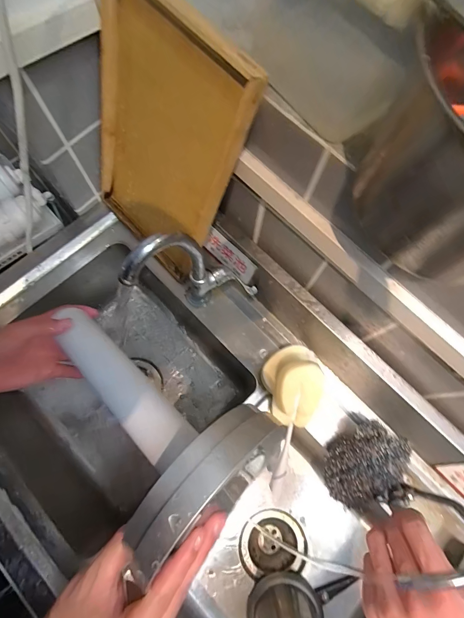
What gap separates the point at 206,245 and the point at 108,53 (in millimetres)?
240

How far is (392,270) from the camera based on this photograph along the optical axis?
0.968 feet

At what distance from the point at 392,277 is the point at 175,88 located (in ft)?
0.994

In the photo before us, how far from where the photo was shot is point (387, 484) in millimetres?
354

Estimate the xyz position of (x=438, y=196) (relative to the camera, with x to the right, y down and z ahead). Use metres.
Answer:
(0.131, -0.071, 0.206)

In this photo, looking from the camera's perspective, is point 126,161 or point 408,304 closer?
point 408,304

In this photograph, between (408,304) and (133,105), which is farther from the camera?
(133,105)

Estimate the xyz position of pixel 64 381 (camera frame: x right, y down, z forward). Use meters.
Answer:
(-0.303, 0.131, 0.543)

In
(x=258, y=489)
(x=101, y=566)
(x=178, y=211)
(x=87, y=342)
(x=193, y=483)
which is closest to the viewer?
(x=193, y=483)

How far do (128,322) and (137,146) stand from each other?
0.314m

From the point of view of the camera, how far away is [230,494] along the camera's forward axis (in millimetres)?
263

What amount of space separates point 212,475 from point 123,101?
1.388 feet

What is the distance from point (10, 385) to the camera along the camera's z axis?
0.346 metres

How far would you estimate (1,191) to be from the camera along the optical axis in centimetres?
45.1

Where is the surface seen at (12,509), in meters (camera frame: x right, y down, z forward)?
(-0.276, 0.253, 0.369)

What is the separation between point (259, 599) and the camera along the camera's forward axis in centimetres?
46.1

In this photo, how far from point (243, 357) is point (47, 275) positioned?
0.322 meters

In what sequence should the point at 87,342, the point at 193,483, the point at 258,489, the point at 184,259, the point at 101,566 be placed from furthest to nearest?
the point at 258,489
the point at 184,259
the point at 87,342
the point at 101,566
the point at 193,483

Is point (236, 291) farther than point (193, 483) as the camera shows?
Yes

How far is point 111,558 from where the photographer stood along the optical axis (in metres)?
0.223

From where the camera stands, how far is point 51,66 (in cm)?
31.9

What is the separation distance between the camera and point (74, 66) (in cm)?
33.3

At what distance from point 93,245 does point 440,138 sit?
1.480 ft
